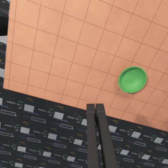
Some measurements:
Question: is the bowl at (x=132, y=79) nearer to camera compared to pixel (x=84, y=144)
(yes/no)
Answer: Yes

Question: Who's closer to the camera, pixel (x=35, y=40) or pixel (x=90, y=101)?
Answer: Pixel (x=35, y=40)

Question: What's the z-distance of pixel (x=34, y=77) from the camera?
Answer: About 15.8 inches

Question: Work out whether pixel (x=105, y=74) or pixel (x=66, y=144) is the more distant one.
Answer: Pixel (x=66, y=144)

